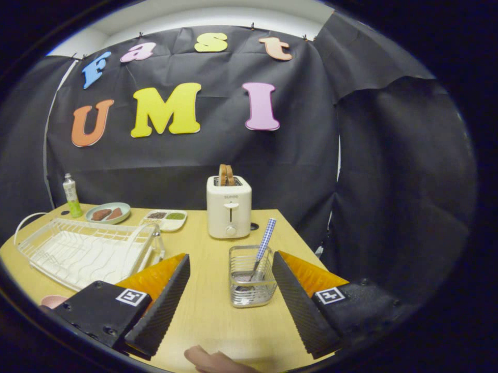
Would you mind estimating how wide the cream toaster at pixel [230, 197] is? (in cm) 12.2 centimeters
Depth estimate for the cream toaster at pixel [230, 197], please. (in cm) 43.9 centimeters
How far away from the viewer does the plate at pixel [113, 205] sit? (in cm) 65.2 centimeters
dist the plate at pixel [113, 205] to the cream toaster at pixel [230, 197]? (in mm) 606 millimeters
